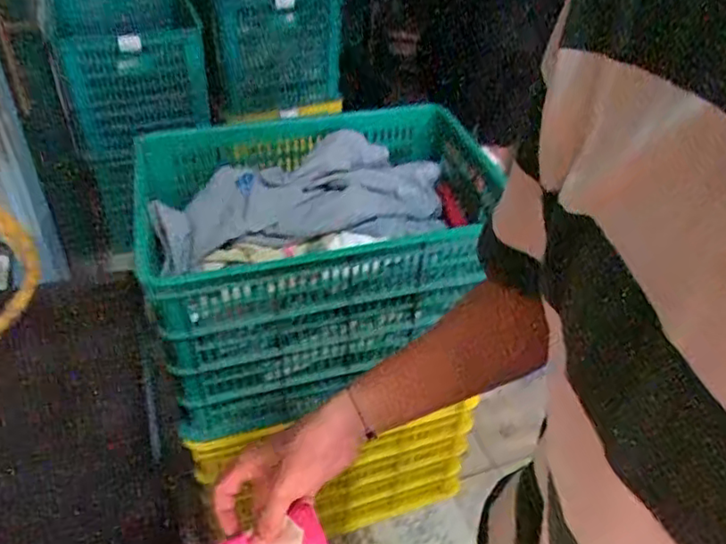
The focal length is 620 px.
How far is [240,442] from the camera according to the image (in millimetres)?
1114

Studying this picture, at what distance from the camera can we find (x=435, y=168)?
1.198 metres

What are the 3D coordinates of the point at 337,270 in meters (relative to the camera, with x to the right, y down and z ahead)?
(-0.039, -0.002, 0.948)

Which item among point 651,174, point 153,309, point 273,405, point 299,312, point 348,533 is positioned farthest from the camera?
point 348,533

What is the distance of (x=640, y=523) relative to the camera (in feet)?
0.916

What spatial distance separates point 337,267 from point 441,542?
84.6cm

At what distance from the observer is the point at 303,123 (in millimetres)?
1216

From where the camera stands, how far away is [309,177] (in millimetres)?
1146

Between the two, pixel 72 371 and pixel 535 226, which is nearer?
pixel 535 226

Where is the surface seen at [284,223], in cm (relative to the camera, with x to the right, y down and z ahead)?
(-13.2, -8.2, 105.2)

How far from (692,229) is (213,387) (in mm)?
900

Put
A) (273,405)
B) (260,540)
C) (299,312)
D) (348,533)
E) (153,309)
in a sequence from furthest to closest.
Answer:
(348,533) > (273,405) > (299,312) > (153,309) > (260,540)

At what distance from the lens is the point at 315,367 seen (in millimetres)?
1080

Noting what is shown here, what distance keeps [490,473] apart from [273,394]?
74.0cm

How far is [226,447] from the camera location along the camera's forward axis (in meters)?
1.108

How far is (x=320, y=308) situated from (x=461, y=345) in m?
0.487

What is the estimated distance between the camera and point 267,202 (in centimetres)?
107.9

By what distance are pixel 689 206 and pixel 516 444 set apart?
1464 mm

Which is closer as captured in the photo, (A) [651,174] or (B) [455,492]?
(A) [651,174]

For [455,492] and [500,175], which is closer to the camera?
[500,175]

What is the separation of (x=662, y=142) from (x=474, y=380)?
0.332 meters

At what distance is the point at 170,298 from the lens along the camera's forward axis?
868mm

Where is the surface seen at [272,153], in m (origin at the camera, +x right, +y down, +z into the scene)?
(-0.167, -0.218, 1.146)
